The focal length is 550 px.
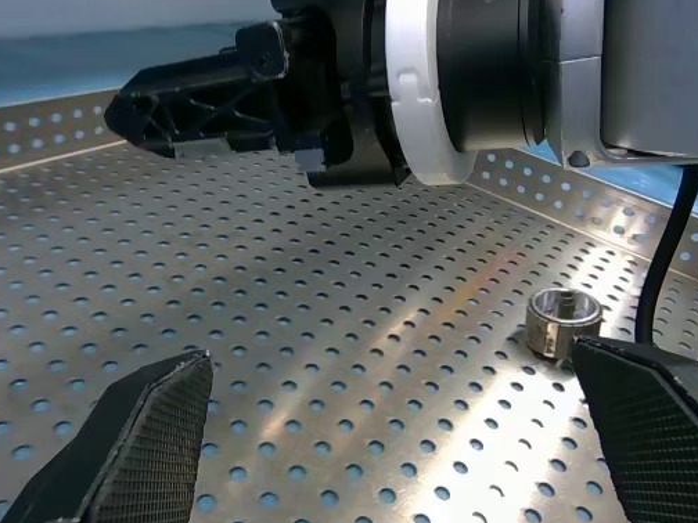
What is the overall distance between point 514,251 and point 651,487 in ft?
0.960

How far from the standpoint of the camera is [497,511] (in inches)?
7.71

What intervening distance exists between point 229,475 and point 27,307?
125 millimetres

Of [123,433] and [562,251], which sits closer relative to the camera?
[123,433]

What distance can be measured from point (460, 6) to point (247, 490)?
161mm

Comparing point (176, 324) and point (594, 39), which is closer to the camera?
point (594, 39)

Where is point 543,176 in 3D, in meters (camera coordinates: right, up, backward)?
(0.144, 0.063, -0.410)

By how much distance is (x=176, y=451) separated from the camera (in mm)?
83

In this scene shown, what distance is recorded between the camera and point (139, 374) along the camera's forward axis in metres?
0.086

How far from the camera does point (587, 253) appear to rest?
37.8 cm

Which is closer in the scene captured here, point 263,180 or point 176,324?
point 176,324

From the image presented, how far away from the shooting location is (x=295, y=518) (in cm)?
18.0

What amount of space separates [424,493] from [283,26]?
0.531ft

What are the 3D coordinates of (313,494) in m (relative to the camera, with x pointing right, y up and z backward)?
(-0.012, -0.083, -0.189)

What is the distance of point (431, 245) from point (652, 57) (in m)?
0.241

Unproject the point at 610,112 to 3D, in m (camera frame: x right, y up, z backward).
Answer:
(0.054, 0.031, -0.115)

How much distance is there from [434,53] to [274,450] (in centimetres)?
14.9

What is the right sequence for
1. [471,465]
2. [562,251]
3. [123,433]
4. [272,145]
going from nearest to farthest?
1. [123,433]
2. [272,145]
3. [471,465]
4. [562,251]

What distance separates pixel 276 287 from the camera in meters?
0.281

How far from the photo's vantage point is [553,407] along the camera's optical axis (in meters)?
0.246

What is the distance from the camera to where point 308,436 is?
0.682 feet

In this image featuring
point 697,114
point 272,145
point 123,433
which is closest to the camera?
point 123,433

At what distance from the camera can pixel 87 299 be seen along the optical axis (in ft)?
0.821
